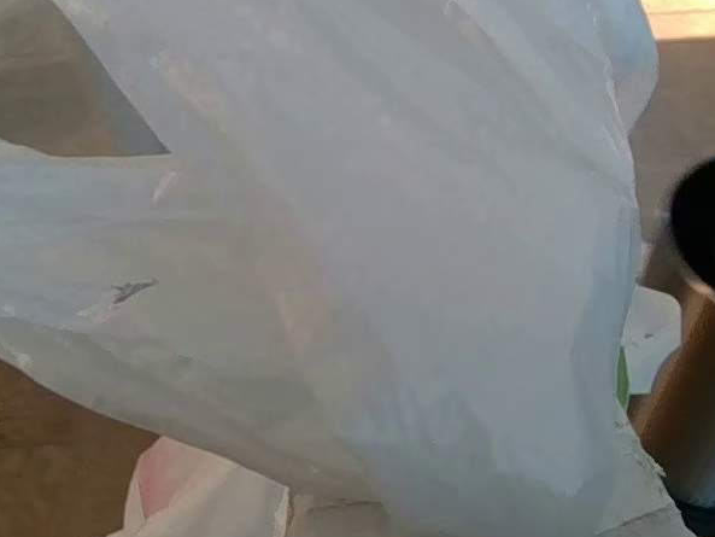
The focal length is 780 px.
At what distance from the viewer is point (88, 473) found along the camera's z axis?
825 millimetres

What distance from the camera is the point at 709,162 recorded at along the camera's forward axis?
635 mm

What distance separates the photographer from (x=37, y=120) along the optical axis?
1.23 m

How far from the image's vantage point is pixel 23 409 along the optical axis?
34.71 inches

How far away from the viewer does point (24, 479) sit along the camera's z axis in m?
0.82

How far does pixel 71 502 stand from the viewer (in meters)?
0.81

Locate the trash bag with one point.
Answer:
(333, 220)
